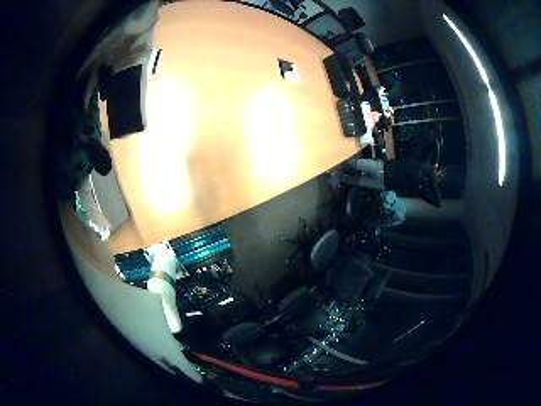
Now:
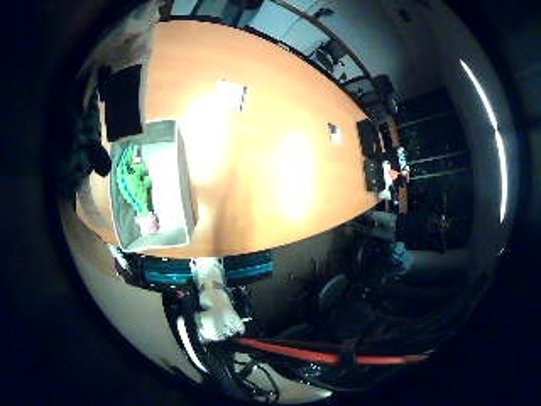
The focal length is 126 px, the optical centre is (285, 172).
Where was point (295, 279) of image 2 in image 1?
[286, 240]
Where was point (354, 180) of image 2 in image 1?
[328, 125]
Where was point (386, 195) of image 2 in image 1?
[369, 139]
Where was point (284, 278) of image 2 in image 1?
[276, 239]
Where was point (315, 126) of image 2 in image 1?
[257, 62]
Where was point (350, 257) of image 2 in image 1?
[340, 210]
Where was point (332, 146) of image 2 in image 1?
[286, 84]
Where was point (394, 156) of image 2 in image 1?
[375, 97]
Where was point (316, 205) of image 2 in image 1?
[271, 159]
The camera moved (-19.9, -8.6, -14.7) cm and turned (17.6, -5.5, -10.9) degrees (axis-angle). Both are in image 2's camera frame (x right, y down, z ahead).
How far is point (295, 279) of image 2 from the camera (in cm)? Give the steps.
Match in image 1: (286, 240)
Lens distortion: too large to triangulate
Depth by eye ~ 139.4 cm
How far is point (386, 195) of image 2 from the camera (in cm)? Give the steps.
Match in image 1: (369, 139)
Lens distortion: too large to triangulate
Depth by eye ~ 121.2 cm
